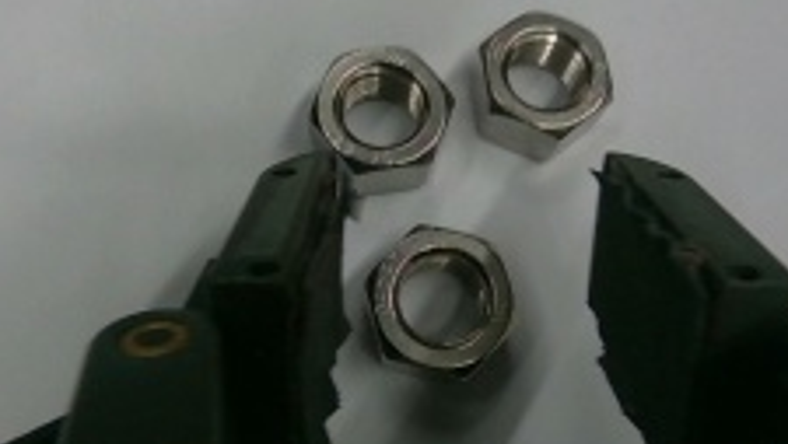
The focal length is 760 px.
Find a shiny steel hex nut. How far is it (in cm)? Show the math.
Position in the image: (439, 249)
Opposite edges: (441, 228), (441, 375)
Apparent size = 375 - 228 = 147 px
Real size ~ 2.2 cm
Depth = focal length * real size / apparent size = 760 * 2.2 / 147 = 11.4 cm
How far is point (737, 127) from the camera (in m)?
0.136
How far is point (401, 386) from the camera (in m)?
0.119
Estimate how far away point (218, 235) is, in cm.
12.4
